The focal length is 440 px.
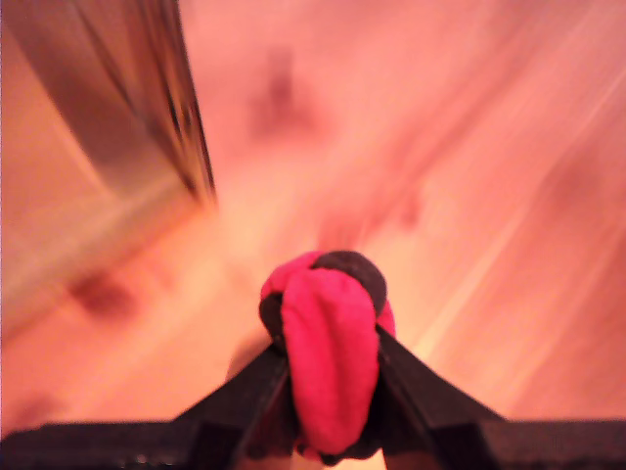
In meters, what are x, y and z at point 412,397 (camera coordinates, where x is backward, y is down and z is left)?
(-0.085, 0.030, -0.018)

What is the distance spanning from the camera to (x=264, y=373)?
0.096 meters

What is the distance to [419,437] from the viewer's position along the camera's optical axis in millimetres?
76

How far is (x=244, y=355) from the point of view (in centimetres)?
19.8

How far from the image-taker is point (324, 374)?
0.090 metres

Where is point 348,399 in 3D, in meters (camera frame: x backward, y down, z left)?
(-0.091, 0.033, -0.007)

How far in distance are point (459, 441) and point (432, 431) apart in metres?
0.012

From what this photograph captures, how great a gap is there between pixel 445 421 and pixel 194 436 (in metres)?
0.043

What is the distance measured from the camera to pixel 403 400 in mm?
86

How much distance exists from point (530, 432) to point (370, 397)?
4.3 centimetres

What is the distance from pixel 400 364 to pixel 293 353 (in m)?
0.025

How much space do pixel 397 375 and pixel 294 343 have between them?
0.023 meters

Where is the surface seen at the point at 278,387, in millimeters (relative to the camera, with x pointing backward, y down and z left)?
(-91, 31, 8)

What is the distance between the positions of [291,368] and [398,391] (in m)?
0.022

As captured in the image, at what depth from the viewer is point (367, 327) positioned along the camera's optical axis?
9.2cm

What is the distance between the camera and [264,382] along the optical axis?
0.092m

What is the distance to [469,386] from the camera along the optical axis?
0.214 m

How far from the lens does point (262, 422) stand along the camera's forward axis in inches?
3.14
